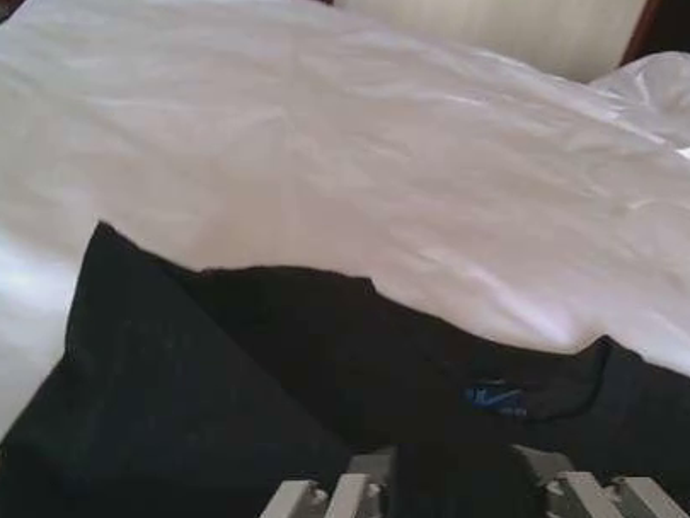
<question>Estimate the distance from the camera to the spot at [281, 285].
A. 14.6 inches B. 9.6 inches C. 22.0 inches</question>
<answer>A</answer>
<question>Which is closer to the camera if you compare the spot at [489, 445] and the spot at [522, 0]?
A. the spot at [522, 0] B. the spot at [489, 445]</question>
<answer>B</answer>
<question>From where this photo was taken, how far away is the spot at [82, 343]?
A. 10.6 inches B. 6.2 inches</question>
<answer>A</answer>
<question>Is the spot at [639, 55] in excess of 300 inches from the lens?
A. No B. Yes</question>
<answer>A</answer>
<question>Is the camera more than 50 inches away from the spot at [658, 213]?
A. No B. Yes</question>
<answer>A</answer>
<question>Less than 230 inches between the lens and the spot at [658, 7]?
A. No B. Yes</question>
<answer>B</answer>
